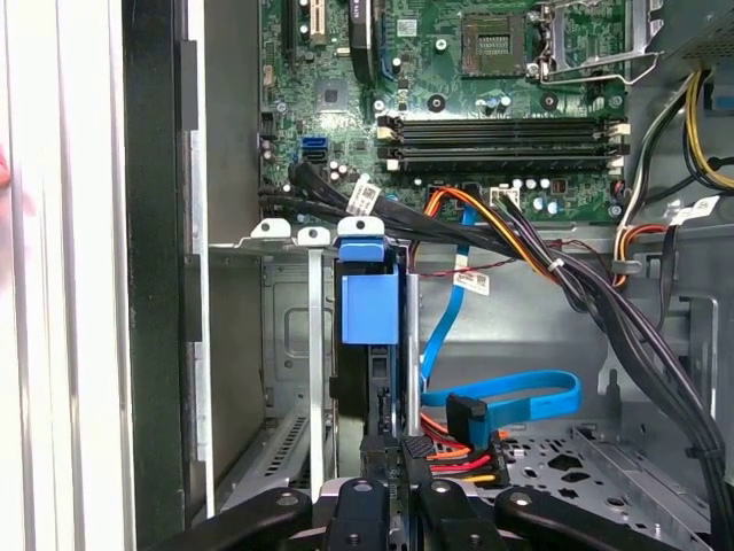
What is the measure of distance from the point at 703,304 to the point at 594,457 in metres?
0.112

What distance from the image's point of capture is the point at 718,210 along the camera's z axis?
221 mm

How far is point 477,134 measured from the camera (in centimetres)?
30.0

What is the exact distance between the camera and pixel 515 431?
325 mm

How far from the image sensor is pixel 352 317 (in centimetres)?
17.3

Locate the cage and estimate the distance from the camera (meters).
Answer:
(288, 346), 0.329 meters

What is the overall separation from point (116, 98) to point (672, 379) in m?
0.401

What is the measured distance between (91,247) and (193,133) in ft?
0.769

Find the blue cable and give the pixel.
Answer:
(555, 403)

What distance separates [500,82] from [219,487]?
0.296m

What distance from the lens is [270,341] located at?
329mm

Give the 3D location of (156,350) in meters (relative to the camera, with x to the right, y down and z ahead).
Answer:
(-0.074, 0.024, 0.161)

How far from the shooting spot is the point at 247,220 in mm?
281

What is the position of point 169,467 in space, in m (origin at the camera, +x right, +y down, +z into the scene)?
(-0.070, 0.067, 0.162)

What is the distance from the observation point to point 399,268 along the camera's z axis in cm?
18.3

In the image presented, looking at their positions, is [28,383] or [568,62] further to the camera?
[28,383]

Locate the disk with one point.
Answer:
[369, 308]

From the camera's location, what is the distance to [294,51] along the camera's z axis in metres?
0.308

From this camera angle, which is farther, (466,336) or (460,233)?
(466,336)

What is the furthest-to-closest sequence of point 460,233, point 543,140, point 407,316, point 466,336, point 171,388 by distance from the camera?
point 466,336 → point 543,140 → point 460,233 → point 407,316 → point 171,388
